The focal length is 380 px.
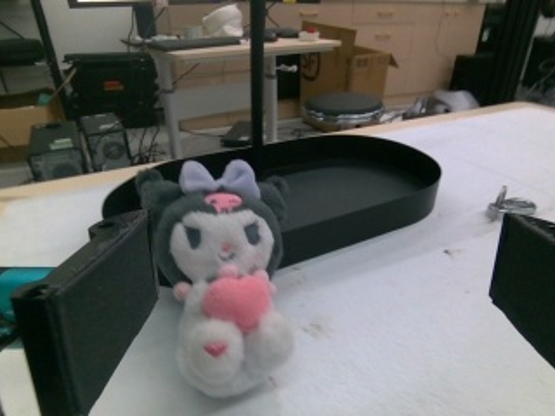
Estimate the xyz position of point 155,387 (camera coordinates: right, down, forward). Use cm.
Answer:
(-5.7, 8.4, 17.5)

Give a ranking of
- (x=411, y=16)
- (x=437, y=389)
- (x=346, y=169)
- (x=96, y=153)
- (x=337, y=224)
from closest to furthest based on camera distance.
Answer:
(x=437, y=389), (x=337, y=224), (x=346, y=169), (x=96, y=153), (x=411, y=16)

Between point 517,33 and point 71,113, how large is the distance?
8.093 ft

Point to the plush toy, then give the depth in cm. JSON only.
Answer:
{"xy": [222, 274], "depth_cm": 17.1}

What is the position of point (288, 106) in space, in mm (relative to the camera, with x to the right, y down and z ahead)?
(85, -753, 2784)

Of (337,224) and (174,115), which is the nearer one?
(337,224)

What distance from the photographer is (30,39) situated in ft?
7.440

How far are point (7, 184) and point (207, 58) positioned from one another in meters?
1.220

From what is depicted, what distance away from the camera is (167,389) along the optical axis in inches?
6.88

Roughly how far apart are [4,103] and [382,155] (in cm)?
252.2

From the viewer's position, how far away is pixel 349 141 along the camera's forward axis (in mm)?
420

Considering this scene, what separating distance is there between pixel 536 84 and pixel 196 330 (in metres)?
4.377

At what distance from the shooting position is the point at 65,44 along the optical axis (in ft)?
8.495

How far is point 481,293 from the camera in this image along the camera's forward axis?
0.765ft

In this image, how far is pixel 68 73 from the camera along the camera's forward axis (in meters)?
2.356

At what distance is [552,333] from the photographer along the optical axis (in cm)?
7.4

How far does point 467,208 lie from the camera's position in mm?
332

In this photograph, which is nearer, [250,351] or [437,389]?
[250,351]
